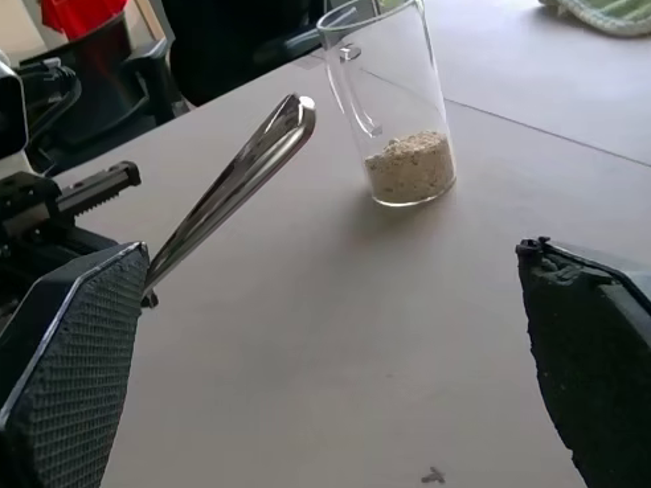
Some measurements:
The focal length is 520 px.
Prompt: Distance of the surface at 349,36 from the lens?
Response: about 29.6 cm

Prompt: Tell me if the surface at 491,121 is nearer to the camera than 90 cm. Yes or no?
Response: yes

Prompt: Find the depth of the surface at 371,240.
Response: about 34.4 cm

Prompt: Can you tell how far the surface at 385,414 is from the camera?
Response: about 24.0 cm

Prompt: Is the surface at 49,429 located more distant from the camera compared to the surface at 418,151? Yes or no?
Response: no

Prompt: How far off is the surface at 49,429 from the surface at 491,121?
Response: about 40.2 cm

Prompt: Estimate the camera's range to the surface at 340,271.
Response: about 32.9 cm

